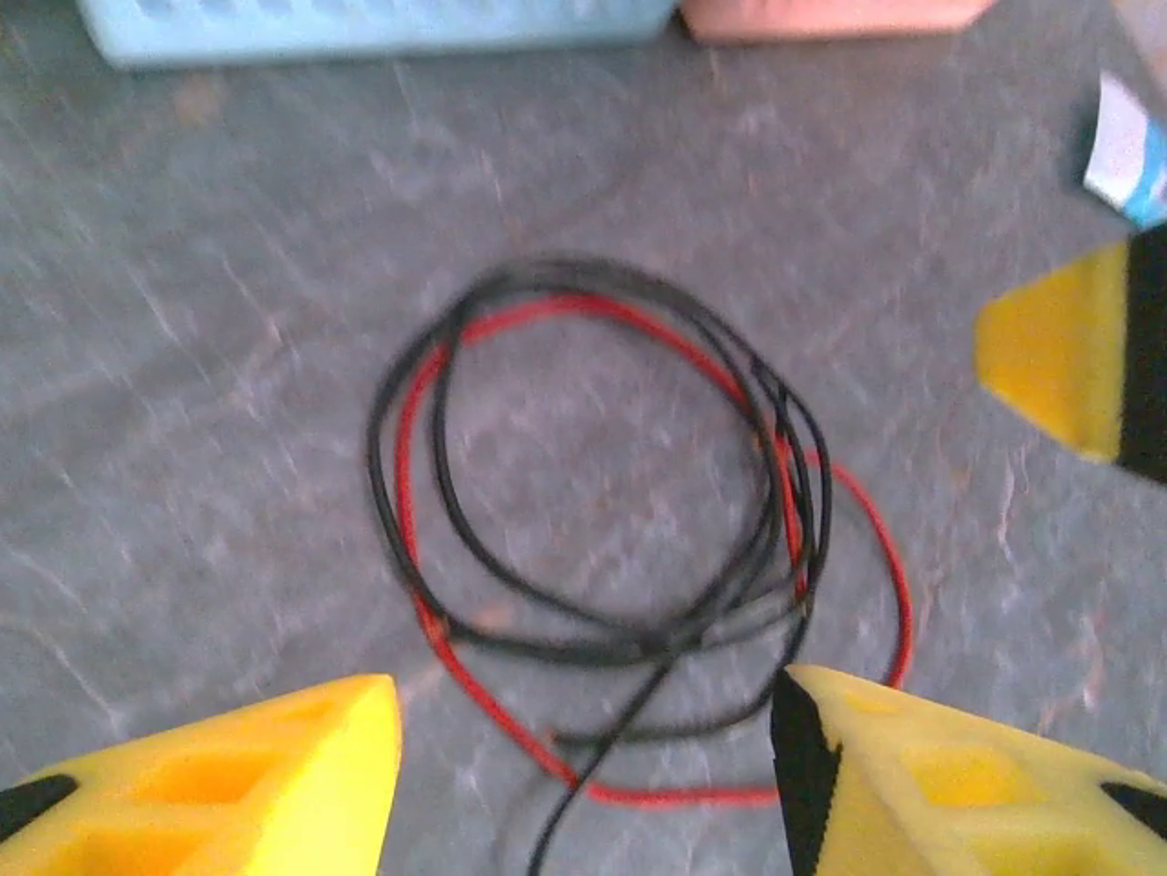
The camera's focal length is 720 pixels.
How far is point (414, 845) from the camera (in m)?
0.166
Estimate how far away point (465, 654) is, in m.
0.183
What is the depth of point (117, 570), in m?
0.160
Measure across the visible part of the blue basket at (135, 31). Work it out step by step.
Physical size ~ 18.7 cm
Edges: (92, 32), (655, 32)
Size in pixels = 655 - 92 = 563 px
